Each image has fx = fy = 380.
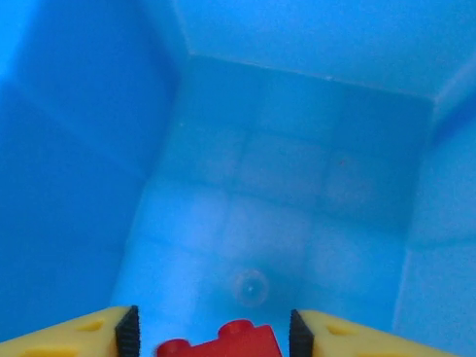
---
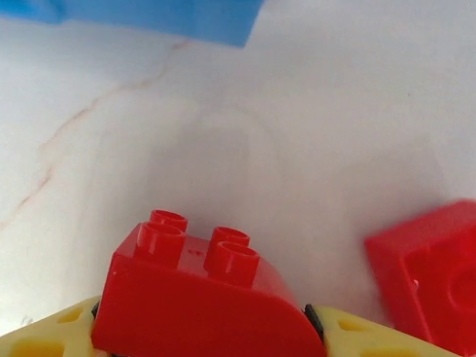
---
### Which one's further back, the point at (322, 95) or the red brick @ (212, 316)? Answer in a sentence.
Of the point at (322, 95) and the red brick @ (212, 316), the camera is farther from the point at (322, 95).

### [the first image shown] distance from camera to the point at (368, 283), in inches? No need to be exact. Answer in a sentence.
The point at (368, 283) lies at roughly 7 inches from the camera.

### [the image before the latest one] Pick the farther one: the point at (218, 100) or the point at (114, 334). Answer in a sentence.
Of the point at (218, 100) and the point at (114, 334), the one sitting further away is the point at (218, 100).

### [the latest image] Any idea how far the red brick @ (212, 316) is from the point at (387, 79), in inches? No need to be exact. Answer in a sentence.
Going straight from the red brick @ (212, 316) to the point at (387, 79) covers 3 inches.

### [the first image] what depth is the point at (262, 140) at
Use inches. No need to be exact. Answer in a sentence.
The point at (262, 140) appears at a camera distance of 8 inches.

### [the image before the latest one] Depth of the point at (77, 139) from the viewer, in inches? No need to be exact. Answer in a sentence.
From where the picture was taken, the point at (77, 139) is about 5 inches away.

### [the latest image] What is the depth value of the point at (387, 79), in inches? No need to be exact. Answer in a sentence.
From where the picture was taken, the point at (387, 79) is about 4 inches away.

